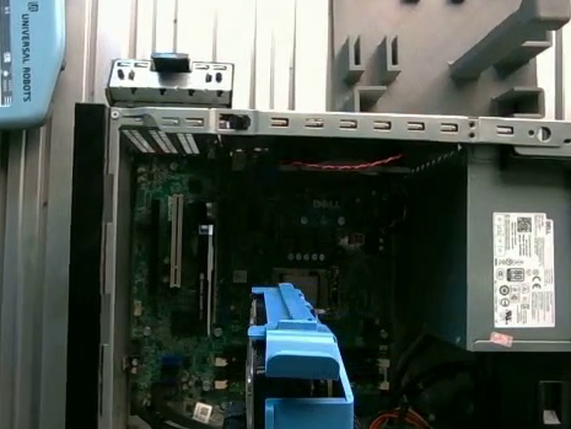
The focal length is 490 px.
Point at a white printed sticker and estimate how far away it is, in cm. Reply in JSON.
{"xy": [524, 293], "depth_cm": 32.5}
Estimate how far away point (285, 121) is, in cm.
30.7
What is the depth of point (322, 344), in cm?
11.4
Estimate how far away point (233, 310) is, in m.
0.45
